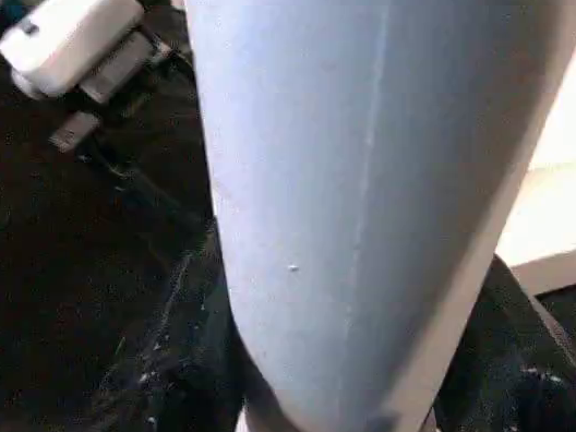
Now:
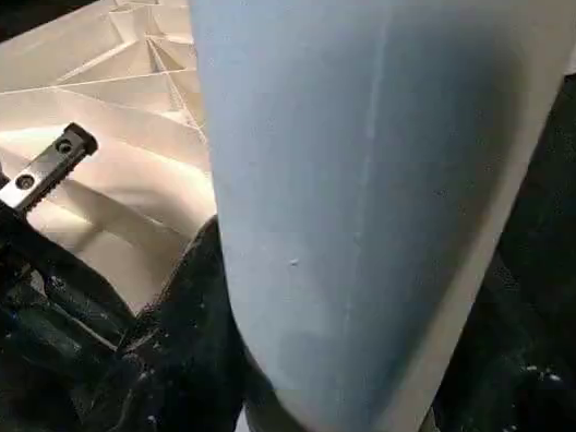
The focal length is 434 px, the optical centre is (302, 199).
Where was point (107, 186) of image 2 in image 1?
hidden
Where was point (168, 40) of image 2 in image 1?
hidden
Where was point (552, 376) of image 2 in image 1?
on the gripper
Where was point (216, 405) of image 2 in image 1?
on the gripper
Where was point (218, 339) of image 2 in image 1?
on the gripper
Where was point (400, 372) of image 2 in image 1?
on the gripper
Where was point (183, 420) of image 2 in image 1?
on the gripper
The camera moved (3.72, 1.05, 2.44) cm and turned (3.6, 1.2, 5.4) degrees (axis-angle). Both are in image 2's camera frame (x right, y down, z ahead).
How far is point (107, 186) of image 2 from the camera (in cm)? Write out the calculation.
In image 1: hidden, so can't triangulate
Depth ≈ 31.2 cm
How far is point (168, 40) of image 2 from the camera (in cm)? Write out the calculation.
In image 1: hidden, so can't triangulate
Depth ≈ 42.2 cm
